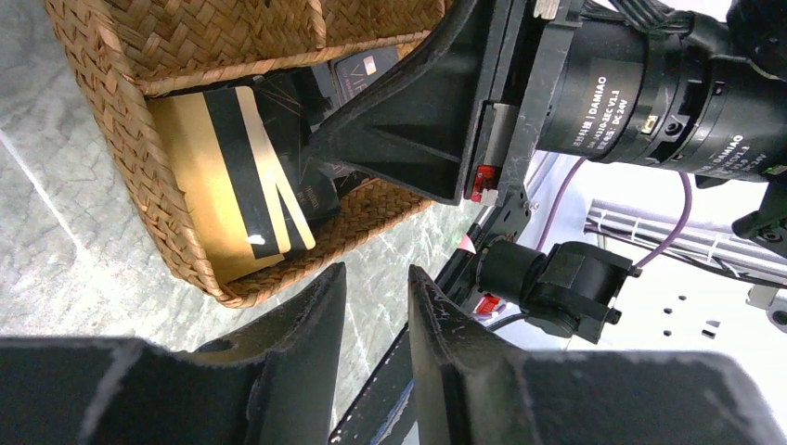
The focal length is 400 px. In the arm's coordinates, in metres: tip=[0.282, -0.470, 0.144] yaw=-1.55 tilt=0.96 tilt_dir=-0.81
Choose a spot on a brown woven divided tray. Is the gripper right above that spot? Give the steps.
Brown woven divided tray: at (148, 46)
Spot straight below the gripper: (266, 226)
Error right in the picture ≈ -0.029 m
Error up in the picture ≈ 0.085 m
Picture right, in the arm's axes = (cos(yaw), sin(yaw)) = (cos(-1.55), sin(-1.55)) = (0.021, -1.000)
Picture up, in the arm's axes = (-sin(yaw), cos(yaw)) = (1.000, 0.021)
Move = error right × picture right + error up × picture up = -0.029 × (0.021, -1.000) + 0.085 × (1.000, 0.021) = (0.084, 0.031) m
Target = tip + move = (0.282, -0.470) + (0.084, 0.031) = (0.366, -0.439) m
Length of the move = √(0.084² + 0.031²) = 0.090 m
Lined up (within 0.02 m)? 0.090 ≥ 0.02, so no
